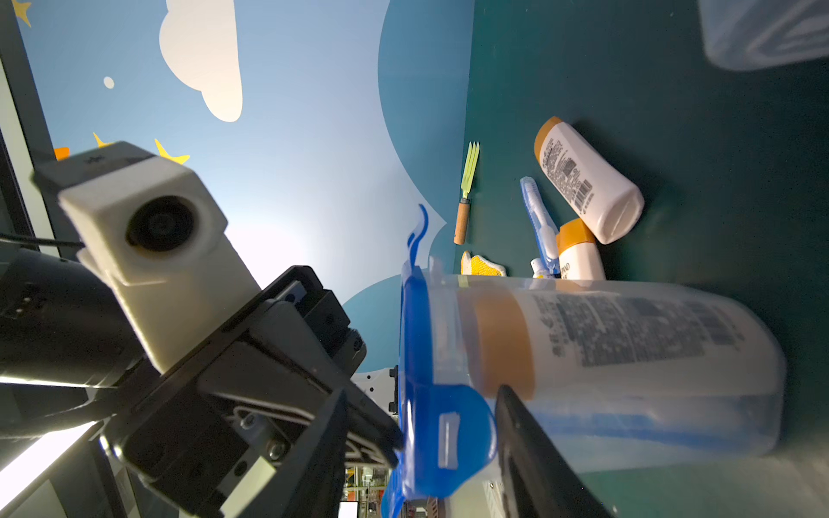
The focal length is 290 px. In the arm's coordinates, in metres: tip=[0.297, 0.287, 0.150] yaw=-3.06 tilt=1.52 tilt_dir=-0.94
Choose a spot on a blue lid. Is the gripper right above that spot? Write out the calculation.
Blue lid: pixel (447, 421)
Going straight down, the gripper lands at: (469, 409)
Gap right in the picture ~ 0.003 m
Gap up in the picture ~ -0.004 m
Picture right, in the arm's axes = (cos(yaw), sin(yaw)) = (cos(-3.06), sin(-3.06)) = (-0.997, -0.082)
Picture up, in the arm's axes = (-sin(yaw), cos(yaw)) = (0.082, -0.997)
Move = gap right * picture right + gap up * picture up = 0.003 * (-0.997, -0.082) + (-0.004) * (0.082, -0.997) = (-0.003, 0.004) m
Goal = tip + move = (0.297, 0.287) + (-0.003, 0.004) = (0.294, 0.291) m
Length of the move = sqrt((-0.003)**2 + 0.004**2) = 0.005 m
Lined up (within 0.02 m)? 0.005 < 0.02, so yes
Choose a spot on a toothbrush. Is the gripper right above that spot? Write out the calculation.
Toothbrush: pixel (539, 216)
Going straight down, the gripper lands at: (469, 409)
Gap right in the picture ~ -0.101 m (measured parallel to the ground, though from here the point appears right of the landing spot)
Gap up in the picture ~ 0.157 m
Picture right, in the arm's axes = (cos(yaw), sin(yaw)) = (cos(-3.06), sin(-3.06)) = (-0.997, -0.082)
Picture up, in the arm's axes = (-sin(yaw), cos(yaw)) = (0.082, -0.997)
Move = gap right * picture right + gap up * picture up = -0.101 * (-0.997, -0.082) + 0.157 * (0.082, -0.997) = (0.114, -0.148) m
Goal = tip + move = (0.297, 0.287) + (0.114, -0.148) = (0.411, 0.139) m
Length of the move = sqrt(0.114**2 + (-0.148)**2) = 0.187 m
Lined up (within 0.02 m)? 0.187 >= 0.02, so no
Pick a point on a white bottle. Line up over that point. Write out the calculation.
White bottle: pixel (605, 200)
Going straight down, the gripper lands at: (469, 409)
Gap right in the picture ~ -0.016 m (measured parallel to the ground, though from here the point appears right of the landing spot)
Gap up in the picture ~ 0.106 m
Picture right, in the arm's axes = (cos(yaw), sin(yaw)) = (cos(-3.06), sin(-3.06)) = (-0.997, -0.082)
Picture up, in the arm's axes = (-sin(yaw), cos(yaw)) = (0.082, -0.997)
Move = gap right * picture right + gap up * picture up = -0.016 * (-0.997, -0.082) + 0.106 * (0.082, -0.997) = (0.025, -0.104) m
Goal = tip + move = (0.297, 0.287) + (0.025, -0.104) = (0.322, 0.183) m
Length of the move = sqrt(0.025**2 + (-0.104)**2) = 0.107 m
Lined up already (within 0.02 m)? 0.107 >= 0.02, so no
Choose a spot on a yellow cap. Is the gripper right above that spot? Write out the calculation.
Yellow cap: pixel (554, 121)
Going straight down, the gripper lands at: (469, 409)
Gap right in the picture ~ -0.036 m (measured parallel to the ground, though from here the point appears right of the landing spot)
Gap up in the picture ~ 0.199 m
Picture right, in the arm's axes = (cos(yaw), sin(yaw)) = (cos(-3.06), sin(-3.06)) = (-0.997, -0.082)
Picture up, in the arm's axes = (-sin(yaw), cos(yaw)) = (0.082, -0.997)
Move = gap right * picture right + gap up * picture up = -0.036 * (-0.997, -0.082) + 0.199 * (0.082, -0.997) = (0.052, -0.195) m
Goal = tip + move = (0.297, 0.287) + (0.052, -0.195) = (0.349, 0.092) m
Length of the move = sqrt(0.052**2 + (-0.195)**2) = 0.202 m
Lined up (within 0.02 m)? 0.202 >= 0.02, so no
